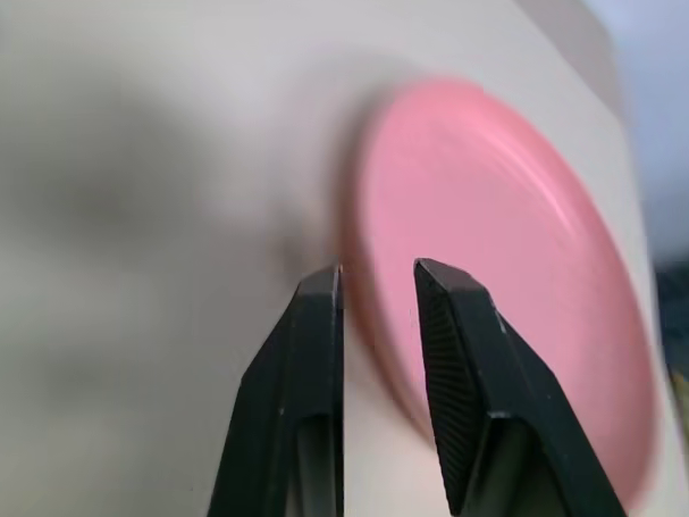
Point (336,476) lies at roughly 7 centimetres from the camera.
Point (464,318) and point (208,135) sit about 12 centimetres from each other.
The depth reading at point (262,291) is 14 centimetres.
